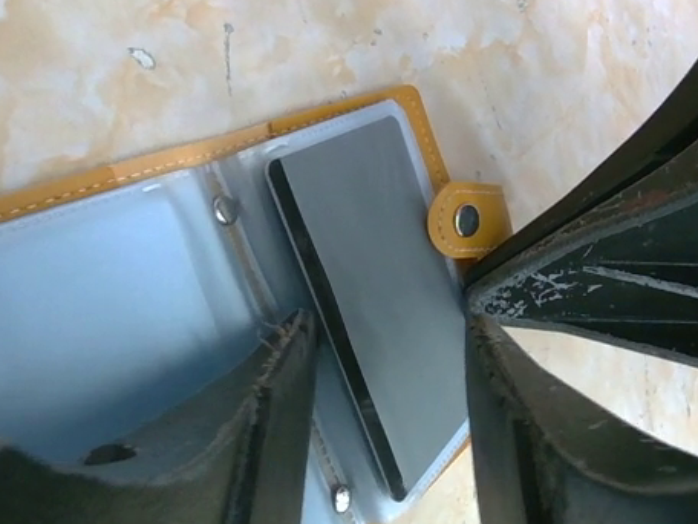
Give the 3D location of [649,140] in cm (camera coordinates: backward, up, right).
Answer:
(-16.8, 3.2, 7.9)

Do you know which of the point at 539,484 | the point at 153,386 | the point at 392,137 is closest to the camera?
the point at 539,484

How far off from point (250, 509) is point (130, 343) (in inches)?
2.51

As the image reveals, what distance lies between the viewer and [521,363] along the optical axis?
11.0cm

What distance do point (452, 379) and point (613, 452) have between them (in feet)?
0.374

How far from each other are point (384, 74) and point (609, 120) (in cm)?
14.5

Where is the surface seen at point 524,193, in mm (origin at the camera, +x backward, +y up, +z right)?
(-236, 25, 64)

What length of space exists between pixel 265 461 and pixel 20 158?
7.7 centimetres

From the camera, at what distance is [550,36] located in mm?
266

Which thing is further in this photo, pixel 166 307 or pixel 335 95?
pixel 335 95

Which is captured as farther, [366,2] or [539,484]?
[366,2]

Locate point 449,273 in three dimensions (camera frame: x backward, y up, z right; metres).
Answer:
(-0.195, -0.003, 0.030)

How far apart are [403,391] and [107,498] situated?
13.2 cm

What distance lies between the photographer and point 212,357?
0.144m

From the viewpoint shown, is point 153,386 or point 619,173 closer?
point 153,386

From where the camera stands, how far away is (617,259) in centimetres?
17.3

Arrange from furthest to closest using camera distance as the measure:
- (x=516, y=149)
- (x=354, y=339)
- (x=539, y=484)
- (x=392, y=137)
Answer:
(x=516, y=149) → (x=392, y=137) → (x=354, y=339) → (x=539, y=484)

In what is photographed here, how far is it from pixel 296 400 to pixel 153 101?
0.074m

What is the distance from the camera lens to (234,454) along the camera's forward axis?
79 mm

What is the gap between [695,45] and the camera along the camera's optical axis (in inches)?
15.07

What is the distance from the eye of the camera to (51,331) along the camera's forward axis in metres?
0.125

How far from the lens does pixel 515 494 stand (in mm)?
83

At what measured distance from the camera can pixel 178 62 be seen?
0.151 metres
